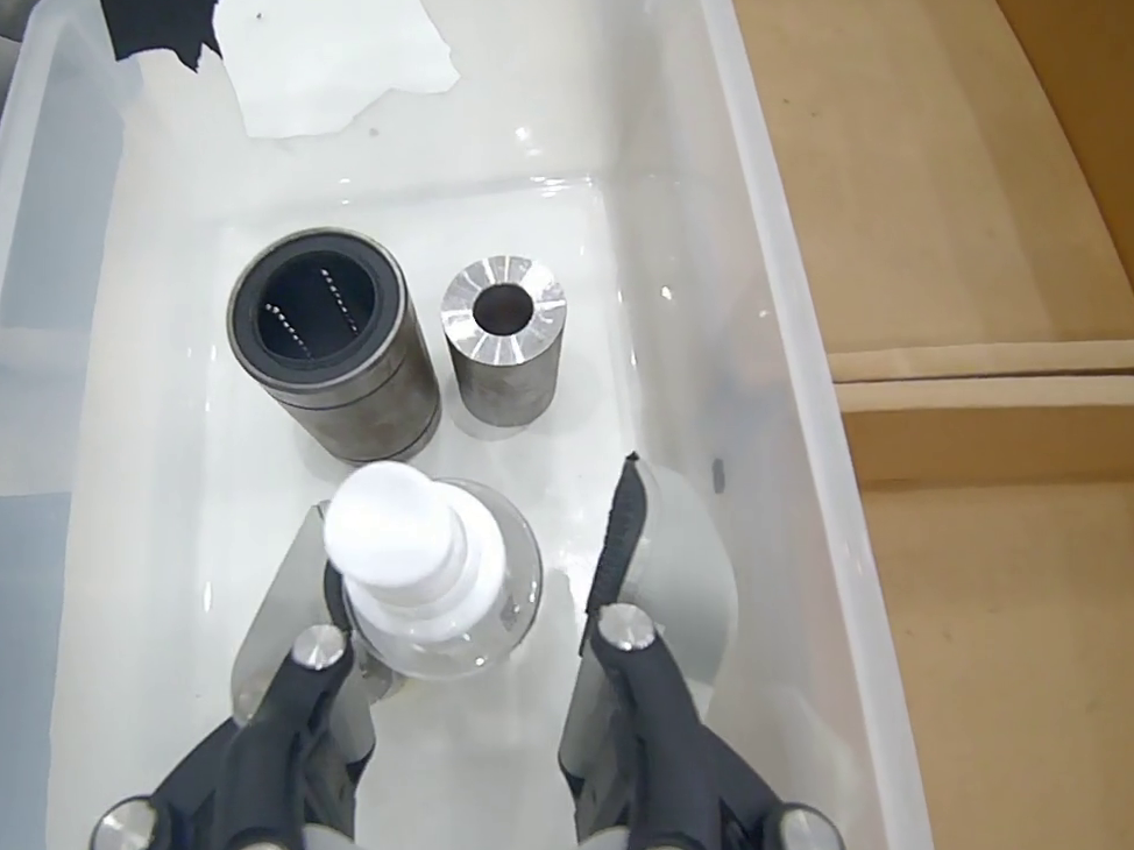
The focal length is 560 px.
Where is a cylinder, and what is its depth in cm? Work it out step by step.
Position in the image: (502, 307)
Edge pixels: (448, 340), (561, 340)
Span in the image = 561 − 448 = 113 px
Actual span ≈ 3.4 cm
Distance = focal length × actual span ÷ span in the image = 560 × 3.4 ÷ 113 = 16.8 cm
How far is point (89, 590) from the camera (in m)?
0.17
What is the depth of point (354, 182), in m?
0.23
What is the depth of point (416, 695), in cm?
19.5
